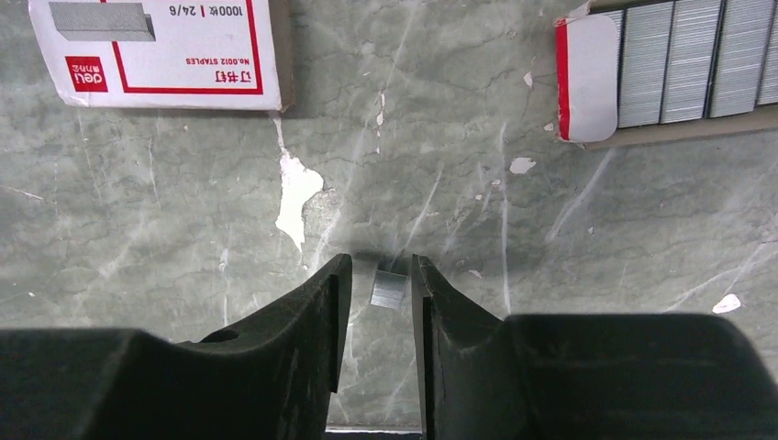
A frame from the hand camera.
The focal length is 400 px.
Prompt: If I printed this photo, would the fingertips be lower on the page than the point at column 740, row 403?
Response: No.

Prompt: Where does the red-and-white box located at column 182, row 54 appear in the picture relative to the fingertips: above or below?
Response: Above.

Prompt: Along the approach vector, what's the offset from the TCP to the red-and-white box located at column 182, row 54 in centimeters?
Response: About 2.7 cm.

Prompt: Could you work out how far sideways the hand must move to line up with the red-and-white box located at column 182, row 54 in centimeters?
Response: 5.6 cm to the left.

